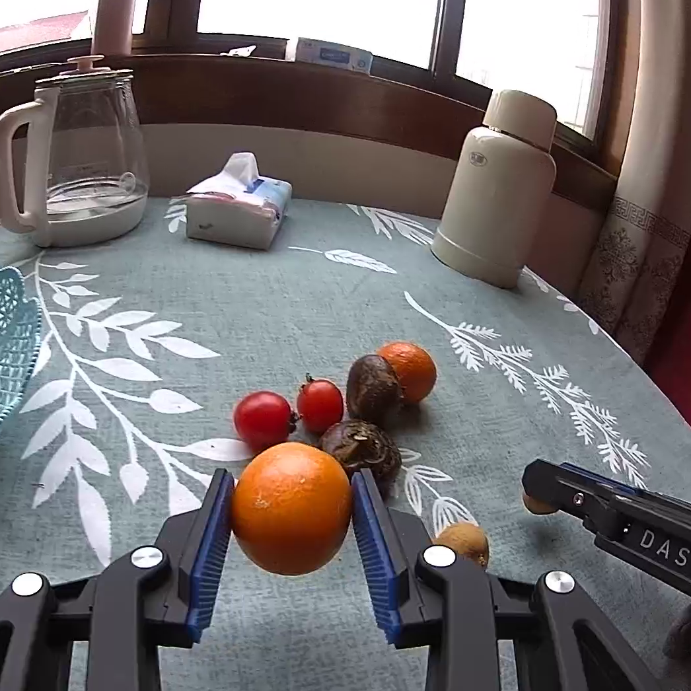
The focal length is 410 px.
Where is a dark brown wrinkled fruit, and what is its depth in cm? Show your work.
Location: (358, 446)
Edges: (327, 429), (397, 472)
Apparent span = sqrt((397 - 327)**2 + (472 - 429)**2) = 82 px
Real span ~ 4.0 cm
Depth = focal length * real span / apparent span = 410 * 4.0 / 82 = 20.0 cm
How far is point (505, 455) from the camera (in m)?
0.226
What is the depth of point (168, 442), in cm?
20.0
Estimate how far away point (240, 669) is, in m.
0.118
